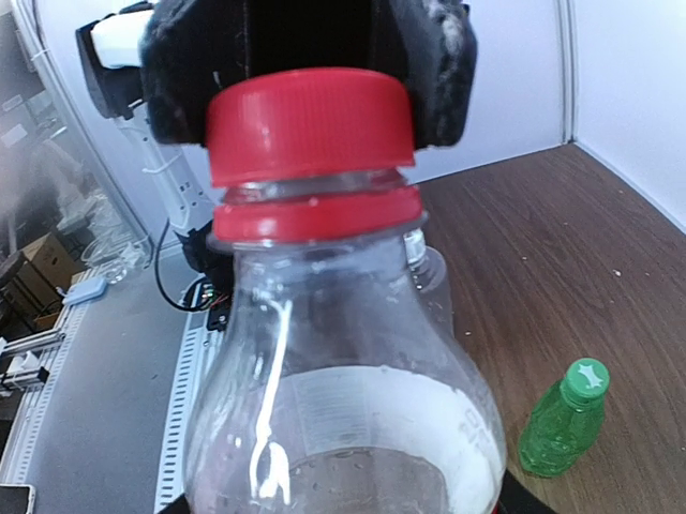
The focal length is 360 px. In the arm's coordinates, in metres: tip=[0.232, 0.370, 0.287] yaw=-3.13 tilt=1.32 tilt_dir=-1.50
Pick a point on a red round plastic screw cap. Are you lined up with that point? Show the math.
Red round plastic screw cap: pixel (309, 112)
Spot straight below the gripper: (354, 449)
Offset right in the picture ≈ 0.014 m (measured parallel to the ground, though from here the point appears left of the landing spot)
Offset up in the picture ≈ 0.012 m
Picture right, in the arm's axes = (cos(yaw), sin(yaw)) = (cos(-3.13), sin(-3.13)) = (-1.000, -0.012)
Picture up, in the arm's axes = (-sin(yaw), cos(yaw)) = (0.012, -1.000)
Move = offset right · picture right + offset up · picture up = 0.014 · (-1.000, -0.012) + 0.012 · (0.012, -1.000) = (-0.014, -0.012) m
New position = tip + move = (0.232, 0.370) + (-0.014, -0.012) = (0.218, 0.358) m
Distance to move = √((-0.014)² + (-0.012)²) = 0.018 m
Lined up (within 0.02 m)? 0.018 < 0.02, so yes
